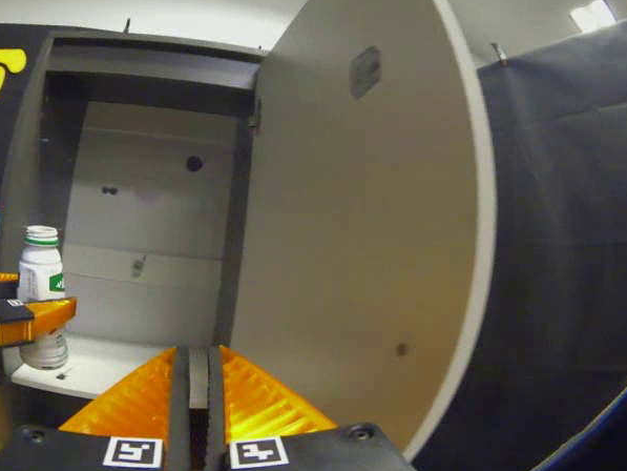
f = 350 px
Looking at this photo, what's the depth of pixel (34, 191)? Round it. 38 cm
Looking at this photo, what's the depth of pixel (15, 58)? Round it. 62 cm
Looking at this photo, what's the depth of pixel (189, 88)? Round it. 48 cm
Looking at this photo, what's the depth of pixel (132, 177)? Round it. 62 cm
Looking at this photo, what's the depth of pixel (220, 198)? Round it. 71 cm
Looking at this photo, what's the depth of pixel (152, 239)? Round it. 64 cm
